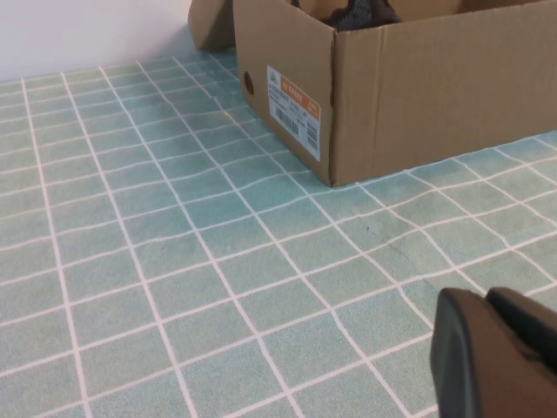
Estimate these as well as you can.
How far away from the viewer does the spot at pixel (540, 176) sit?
43.1 cm.
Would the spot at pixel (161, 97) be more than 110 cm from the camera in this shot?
No.
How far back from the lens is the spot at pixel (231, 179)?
44.0 cm.
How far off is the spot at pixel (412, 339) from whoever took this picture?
29.6 cm.
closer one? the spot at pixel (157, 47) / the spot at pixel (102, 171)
The spot at pixel (102, 171).
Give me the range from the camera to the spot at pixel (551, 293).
32.4 cm.
